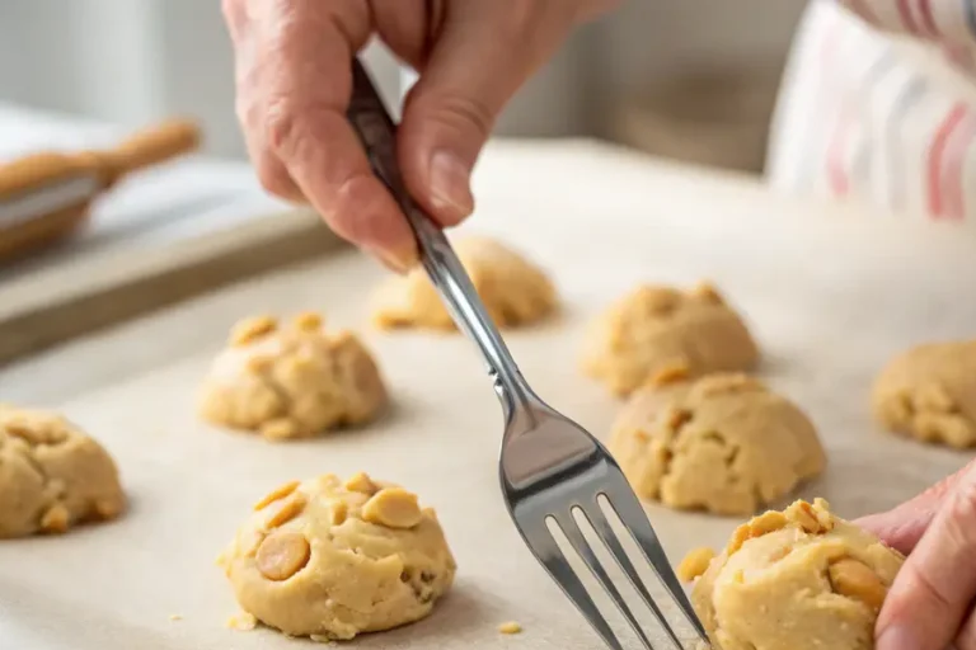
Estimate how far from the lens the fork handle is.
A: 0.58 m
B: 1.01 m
A: 0.58 m
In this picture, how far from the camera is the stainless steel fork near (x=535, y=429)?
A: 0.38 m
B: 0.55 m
B: 0.55 m
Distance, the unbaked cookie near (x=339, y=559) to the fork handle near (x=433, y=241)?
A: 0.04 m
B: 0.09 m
B: 0.09 m
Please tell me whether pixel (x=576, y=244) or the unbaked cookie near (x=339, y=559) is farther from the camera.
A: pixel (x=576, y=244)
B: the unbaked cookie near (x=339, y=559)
A: pixel (x=576, y=244)
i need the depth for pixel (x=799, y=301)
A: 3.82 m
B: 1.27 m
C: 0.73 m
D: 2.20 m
C: 0.73 m
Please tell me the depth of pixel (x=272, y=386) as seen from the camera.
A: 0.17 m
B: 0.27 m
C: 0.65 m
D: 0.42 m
C: 0.65 m
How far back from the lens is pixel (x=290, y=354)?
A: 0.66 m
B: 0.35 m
A: 0.66 m
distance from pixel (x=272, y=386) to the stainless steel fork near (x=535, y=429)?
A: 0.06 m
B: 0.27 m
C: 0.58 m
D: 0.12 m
D: 0.12 m
